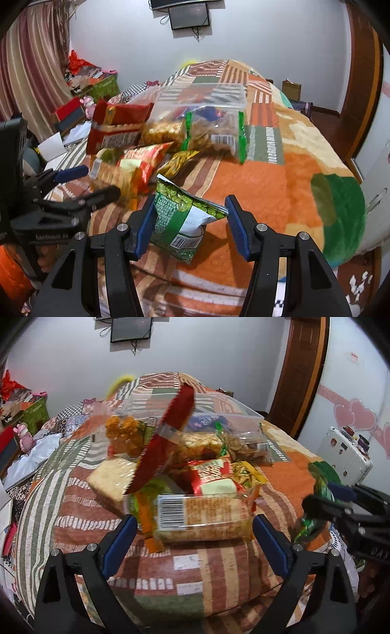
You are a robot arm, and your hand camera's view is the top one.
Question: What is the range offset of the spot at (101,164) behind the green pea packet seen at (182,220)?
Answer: 79 mm

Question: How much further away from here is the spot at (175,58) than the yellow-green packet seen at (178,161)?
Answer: 1194 mm

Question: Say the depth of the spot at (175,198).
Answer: 100 mm

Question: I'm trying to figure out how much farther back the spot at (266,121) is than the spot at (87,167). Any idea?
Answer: 108 mm

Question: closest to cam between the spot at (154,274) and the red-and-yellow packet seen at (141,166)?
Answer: The spot at (154,274)

